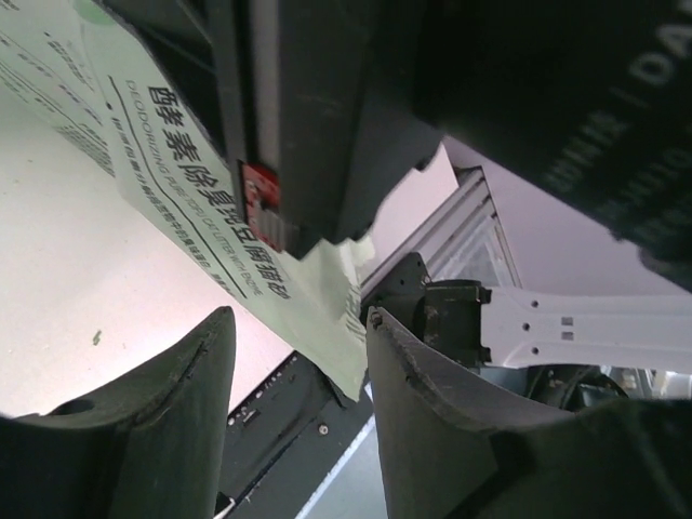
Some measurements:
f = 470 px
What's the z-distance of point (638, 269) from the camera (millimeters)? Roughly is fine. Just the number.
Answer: 645
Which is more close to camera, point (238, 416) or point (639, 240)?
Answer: point (639, 240)
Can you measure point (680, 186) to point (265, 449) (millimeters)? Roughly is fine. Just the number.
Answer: 410
